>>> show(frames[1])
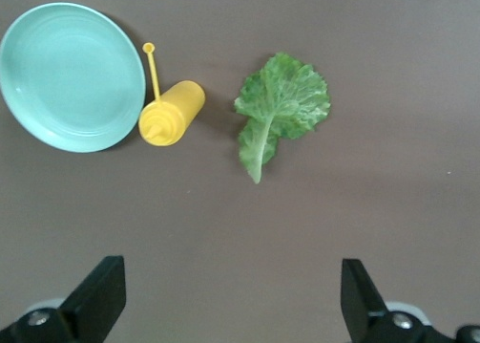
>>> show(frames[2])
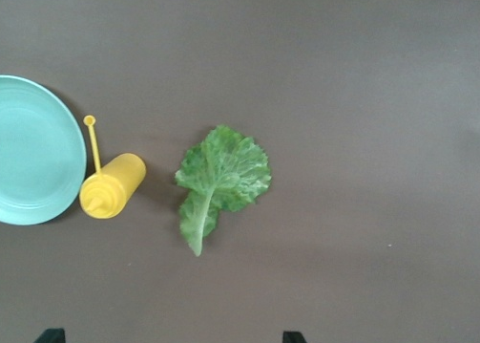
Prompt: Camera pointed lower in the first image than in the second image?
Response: yes

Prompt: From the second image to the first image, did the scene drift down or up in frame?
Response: up

